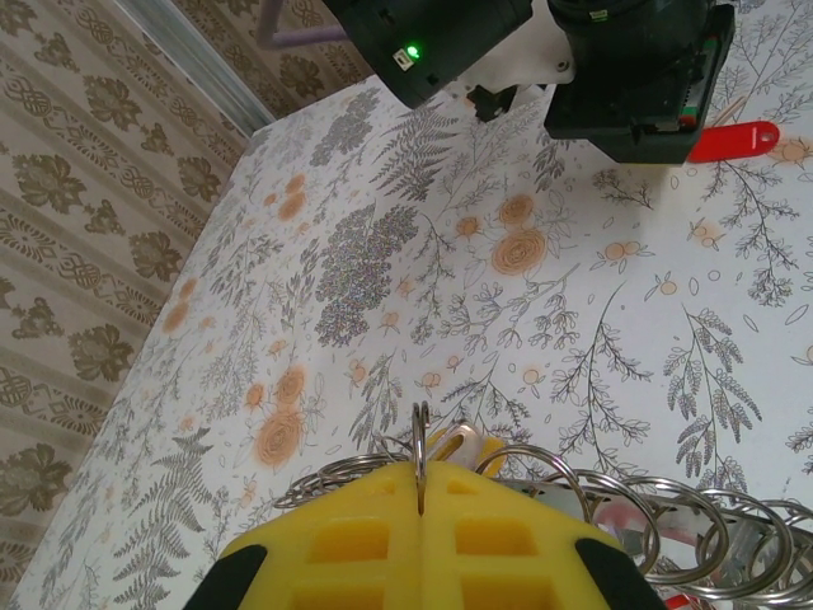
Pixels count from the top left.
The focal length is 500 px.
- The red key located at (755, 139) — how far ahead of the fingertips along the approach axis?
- 9 inches
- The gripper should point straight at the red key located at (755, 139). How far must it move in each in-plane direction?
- right by 8 inches, up by 1 inch
